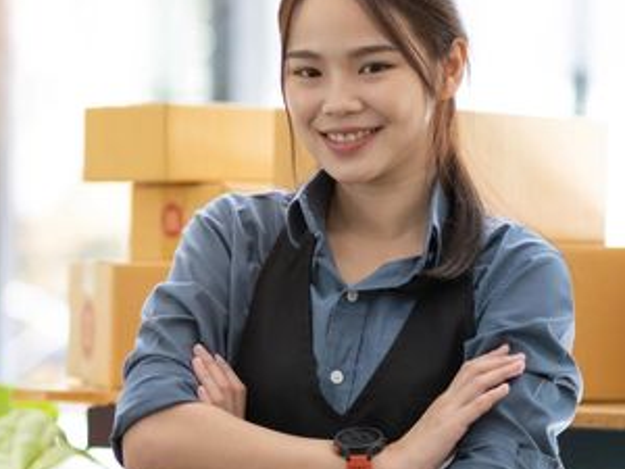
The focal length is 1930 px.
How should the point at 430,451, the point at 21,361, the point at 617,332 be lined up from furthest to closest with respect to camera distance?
the point at 21,361
the point at 617,332
the point at 430,451

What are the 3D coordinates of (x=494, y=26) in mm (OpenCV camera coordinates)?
(390, -446, 4147)

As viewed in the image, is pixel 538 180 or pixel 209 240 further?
pixel 538 180

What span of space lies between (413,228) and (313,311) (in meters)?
0.14

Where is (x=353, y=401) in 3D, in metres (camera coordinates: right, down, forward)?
(0.04, 0.17, 1.93)

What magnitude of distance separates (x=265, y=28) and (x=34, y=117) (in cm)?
57

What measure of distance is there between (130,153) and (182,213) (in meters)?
0.14

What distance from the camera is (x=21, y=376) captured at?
14.4 ft

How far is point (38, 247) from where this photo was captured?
175 inches

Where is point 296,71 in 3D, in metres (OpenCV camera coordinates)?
(-0.02, -0.16, 1.96)

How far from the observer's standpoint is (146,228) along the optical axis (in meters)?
3.31

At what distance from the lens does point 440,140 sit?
203 cm

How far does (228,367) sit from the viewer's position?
1.95 meters

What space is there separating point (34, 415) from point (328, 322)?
1510mm

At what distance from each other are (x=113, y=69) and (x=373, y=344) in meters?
2.66

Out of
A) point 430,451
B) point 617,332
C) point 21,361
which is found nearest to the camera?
point 430,451

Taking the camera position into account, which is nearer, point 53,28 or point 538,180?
point 538,180

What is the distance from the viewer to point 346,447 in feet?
6.21

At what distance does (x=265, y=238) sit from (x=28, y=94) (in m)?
2.51

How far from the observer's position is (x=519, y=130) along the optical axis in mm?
3037

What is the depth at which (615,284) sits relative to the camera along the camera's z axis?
9.72 ft

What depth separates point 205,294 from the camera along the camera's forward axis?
1.98 m

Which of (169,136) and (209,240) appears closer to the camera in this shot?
(209,240)
